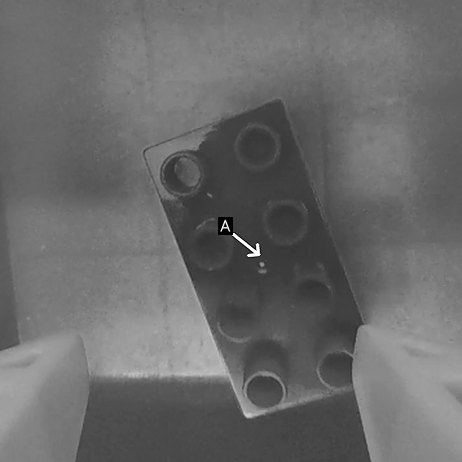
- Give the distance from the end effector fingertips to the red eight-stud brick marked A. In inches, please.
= 0.8
